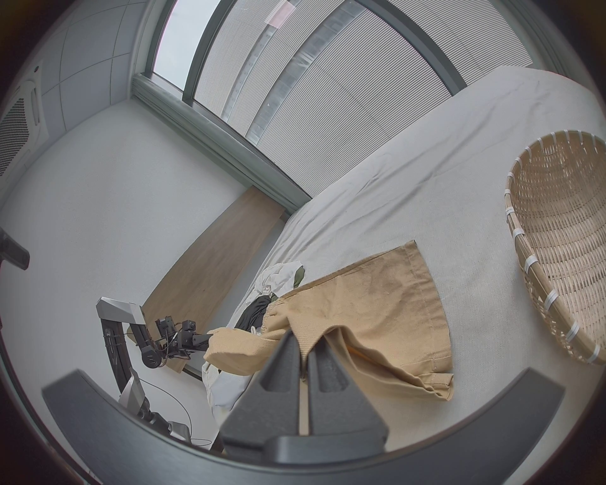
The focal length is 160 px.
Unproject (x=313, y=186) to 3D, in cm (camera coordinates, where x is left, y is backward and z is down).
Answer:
(-9.6, -137.8, -49.6)

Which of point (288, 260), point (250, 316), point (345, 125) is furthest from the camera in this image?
point (345, 125)

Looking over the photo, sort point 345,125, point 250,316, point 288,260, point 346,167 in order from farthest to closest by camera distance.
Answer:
point 346,167, point 345,125, point 288,260, point 250,316

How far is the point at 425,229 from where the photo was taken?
0.880 ft

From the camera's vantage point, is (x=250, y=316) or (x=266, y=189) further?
(x=266, y=189)

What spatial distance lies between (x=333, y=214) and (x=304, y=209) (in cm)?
59.2

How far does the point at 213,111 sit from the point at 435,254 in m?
1.845

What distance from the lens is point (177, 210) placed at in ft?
3.379

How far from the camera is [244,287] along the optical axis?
3.613ft

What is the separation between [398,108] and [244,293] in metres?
1.590

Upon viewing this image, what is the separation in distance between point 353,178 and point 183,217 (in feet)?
3.915

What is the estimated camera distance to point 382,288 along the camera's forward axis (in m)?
0.270

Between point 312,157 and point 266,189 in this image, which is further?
point 266,189

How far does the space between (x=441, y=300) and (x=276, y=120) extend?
4.649 ft

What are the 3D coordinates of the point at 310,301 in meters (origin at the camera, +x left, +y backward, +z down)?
(-0.021, -0.421, 0.155)

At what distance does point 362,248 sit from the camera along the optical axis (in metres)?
0.399

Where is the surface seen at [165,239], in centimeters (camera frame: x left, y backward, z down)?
(93.4, -91.4, -2.3)

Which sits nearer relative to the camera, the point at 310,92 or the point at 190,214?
the point at 310,92

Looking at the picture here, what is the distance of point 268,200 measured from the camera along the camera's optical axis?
1.477 meters

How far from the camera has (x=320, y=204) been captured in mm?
999

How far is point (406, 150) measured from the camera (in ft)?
1.769

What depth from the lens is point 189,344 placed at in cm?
34.9

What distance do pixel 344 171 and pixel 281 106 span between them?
693 millimetres
